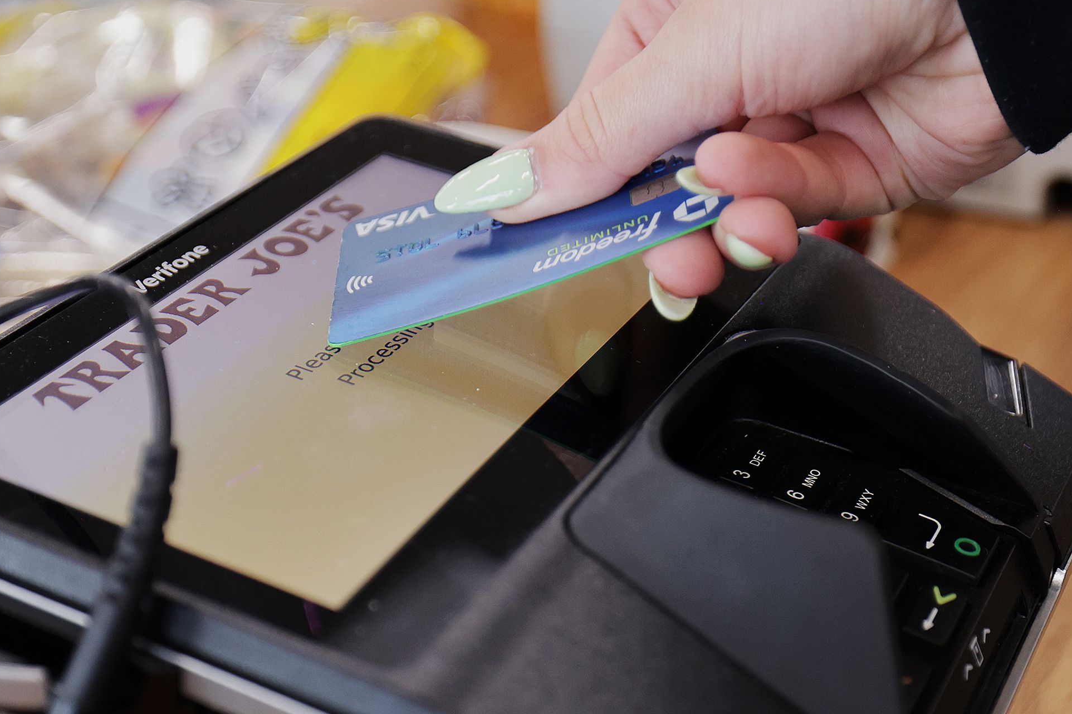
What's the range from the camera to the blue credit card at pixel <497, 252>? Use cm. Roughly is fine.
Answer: 30 centimeters
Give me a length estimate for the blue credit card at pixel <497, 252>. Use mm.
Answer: 78 millimeters
